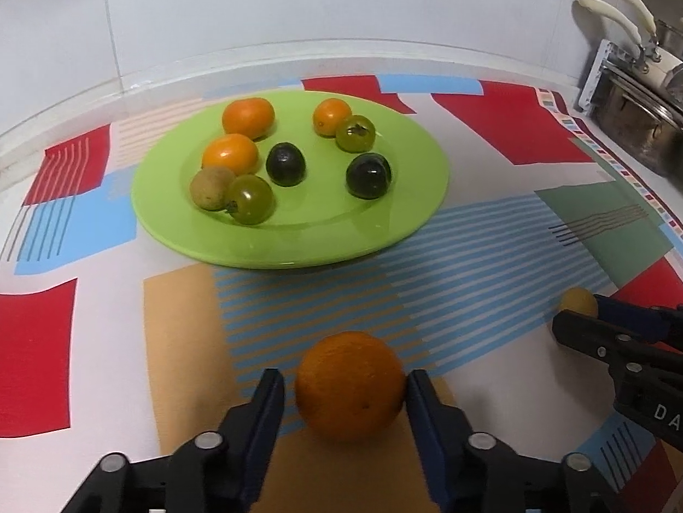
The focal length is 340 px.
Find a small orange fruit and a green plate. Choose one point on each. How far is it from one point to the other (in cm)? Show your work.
Small orange fruit: at (349, 386), depth ≈ 10.3 cm
Green plate: at (319, 223), depth ≈ 18.6 cm
Difference in the image plane ≈ 7.0 cm
Depth difference = 18.6 − 10.3 = 8.3 cm
Total distance = √(difference in the image plane² + depth difference²) = √(7.0² + 8.3²) = 10.9 cm
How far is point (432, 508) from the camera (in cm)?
10.9
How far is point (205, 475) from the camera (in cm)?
6.6
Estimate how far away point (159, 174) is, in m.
0.20
